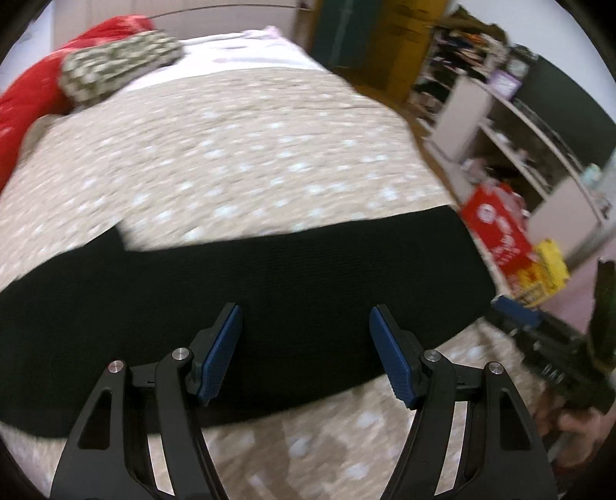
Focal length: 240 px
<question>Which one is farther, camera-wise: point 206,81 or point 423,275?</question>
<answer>point 206,81</answer>
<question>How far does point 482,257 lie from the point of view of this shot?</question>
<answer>19.4cm</answer>
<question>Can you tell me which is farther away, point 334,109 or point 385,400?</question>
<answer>point 334,109</answer>
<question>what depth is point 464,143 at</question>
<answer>113.9cm</answer>
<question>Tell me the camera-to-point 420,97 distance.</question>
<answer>167.9cm</answer>
